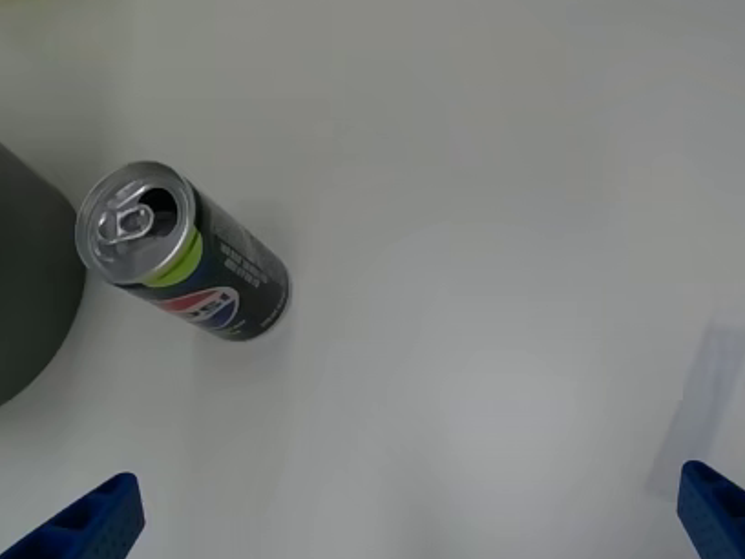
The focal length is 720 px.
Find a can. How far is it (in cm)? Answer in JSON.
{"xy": [154, 232], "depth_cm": 28.6}
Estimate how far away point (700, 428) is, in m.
0.319
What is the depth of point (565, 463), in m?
0.326
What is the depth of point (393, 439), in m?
0.345
